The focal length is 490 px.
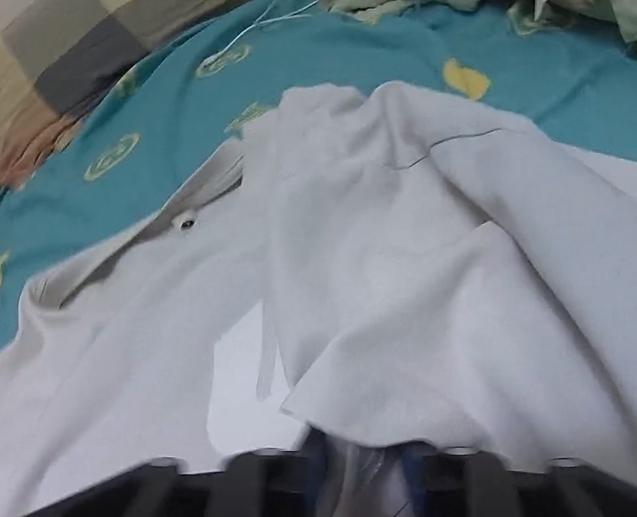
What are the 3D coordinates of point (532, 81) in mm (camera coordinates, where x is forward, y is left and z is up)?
(257, -124, 109)

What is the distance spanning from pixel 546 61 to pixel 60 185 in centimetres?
42.4

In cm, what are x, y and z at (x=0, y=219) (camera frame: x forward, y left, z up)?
(45.9, 35.6, 5.3)

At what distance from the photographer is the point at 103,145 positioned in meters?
0.45

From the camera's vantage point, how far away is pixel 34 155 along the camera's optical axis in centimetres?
55.9

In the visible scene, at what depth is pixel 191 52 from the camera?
534mm

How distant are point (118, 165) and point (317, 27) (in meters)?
0.23

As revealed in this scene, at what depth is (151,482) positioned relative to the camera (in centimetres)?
8.2

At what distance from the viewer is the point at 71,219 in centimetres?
35.7

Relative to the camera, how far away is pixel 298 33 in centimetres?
44.4

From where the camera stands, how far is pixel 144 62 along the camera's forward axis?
1.875 ft

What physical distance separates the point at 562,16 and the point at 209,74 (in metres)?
0.34

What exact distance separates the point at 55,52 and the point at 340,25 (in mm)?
471

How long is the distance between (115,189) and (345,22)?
0.25 meters

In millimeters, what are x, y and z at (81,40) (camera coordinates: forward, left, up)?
(616, 360, 335)

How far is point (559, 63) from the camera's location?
265 mm

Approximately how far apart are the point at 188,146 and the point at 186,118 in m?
0.06

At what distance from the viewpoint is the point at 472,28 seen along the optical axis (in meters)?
0.35
